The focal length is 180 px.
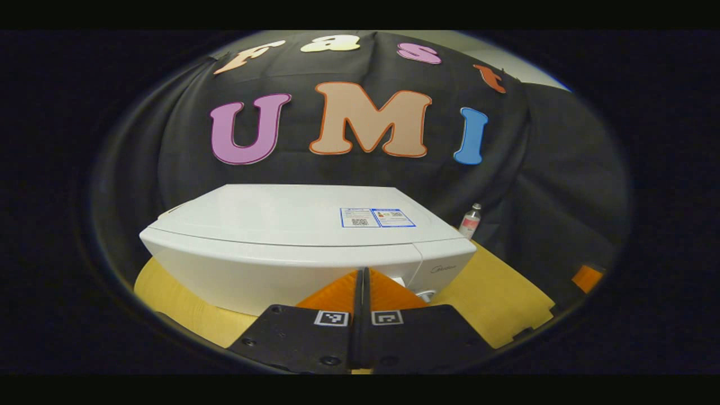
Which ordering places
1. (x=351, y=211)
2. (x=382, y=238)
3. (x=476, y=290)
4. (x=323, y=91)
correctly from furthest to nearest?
(x=323, y=91) → (x=476, y=290) → (x=351, y=211) → (x=382, y=238)

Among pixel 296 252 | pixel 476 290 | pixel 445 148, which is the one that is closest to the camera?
pixel 296 252

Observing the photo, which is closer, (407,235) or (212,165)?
(407,235)

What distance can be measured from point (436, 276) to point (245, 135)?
592 mm

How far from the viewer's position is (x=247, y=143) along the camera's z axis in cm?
43.3

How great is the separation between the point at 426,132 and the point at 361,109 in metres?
0.210

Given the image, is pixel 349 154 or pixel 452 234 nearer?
pixel 452 234

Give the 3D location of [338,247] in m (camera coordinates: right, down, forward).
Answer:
(-0.018, 0.041, 0.147)

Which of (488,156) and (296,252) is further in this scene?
(488,156)

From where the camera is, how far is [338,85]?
1.275 ft

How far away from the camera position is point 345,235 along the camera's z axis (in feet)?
0.549

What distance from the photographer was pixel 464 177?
0.576m

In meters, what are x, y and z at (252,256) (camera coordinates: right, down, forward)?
(-0.087, 0.047, 0.121)

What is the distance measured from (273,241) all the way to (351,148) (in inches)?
15.68

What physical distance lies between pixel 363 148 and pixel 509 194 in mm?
660

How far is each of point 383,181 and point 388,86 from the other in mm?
334

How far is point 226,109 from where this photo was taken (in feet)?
1.211

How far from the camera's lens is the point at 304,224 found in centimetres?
17.9

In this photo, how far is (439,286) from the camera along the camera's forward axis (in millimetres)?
186

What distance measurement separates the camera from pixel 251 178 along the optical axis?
482 millimetres

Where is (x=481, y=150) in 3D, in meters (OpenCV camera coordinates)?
(0.446, -0.227, 0.522)

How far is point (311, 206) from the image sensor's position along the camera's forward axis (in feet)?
0.747

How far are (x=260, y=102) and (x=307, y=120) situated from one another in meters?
0.169
